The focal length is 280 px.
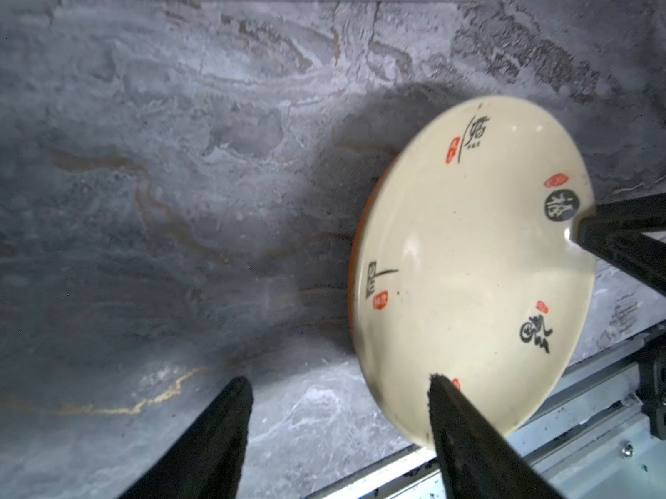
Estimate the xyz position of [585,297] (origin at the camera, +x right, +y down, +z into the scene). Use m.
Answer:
(0.156, 0.028, 0.169)

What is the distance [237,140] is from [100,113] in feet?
0.17

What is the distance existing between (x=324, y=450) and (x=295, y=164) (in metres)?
0.14

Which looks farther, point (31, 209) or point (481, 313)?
point (481, 313)

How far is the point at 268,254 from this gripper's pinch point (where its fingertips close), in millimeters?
67

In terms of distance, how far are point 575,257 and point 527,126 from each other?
85mm

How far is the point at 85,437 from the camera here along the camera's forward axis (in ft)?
0.40

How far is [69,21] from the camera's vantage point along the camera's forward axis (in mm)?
106

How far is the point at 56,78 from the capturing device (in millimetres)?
107

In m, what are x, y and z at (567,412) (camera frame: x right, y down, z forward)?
(0.167, 0.108, 0.198)

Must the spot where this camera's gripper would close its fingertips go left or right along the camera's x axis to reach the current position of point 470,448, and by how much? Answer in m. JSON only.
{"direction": "right", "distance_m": 0.032}

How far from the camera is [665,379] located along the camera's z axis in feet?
0.69

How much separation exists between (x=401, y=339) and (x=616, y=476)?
23.2 cm

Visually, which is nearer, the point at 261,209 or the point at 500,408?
the point at 261,209

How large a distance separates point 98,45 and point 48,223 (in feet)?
0.23

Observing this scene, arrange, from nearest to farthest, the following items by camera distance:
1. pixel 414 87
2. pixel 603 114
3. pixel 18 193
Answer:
pixel 18 193 < pixel 414 87 < pixel 603 114

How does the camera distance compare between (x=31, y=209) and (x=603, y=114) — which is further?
(x=603, y=114)

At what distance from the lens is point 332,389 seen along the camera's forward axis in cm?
14.9

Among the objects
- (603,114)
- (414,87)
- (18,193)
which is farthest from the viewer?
(603,114)

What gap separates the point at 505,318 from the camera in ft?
0.55

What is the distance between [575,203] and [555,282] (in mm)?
46

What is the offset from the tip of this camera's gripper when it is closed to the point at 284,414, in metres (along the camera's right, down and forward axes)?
(-0.026, 0.030, 0.046)

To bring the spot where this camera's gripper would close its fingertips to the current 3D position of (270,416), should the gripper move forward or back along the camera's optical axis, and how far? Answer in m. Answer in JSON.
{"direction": "forward", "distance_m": 0.045}

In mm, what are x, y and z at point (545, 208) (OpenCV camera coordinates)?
(124, -23, 158)

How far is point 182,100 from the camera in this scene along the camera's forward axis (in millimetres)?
119

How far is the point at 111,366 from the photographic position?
121 mm

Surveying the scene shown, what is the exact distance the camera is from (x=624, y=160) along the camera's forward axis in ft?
0.65
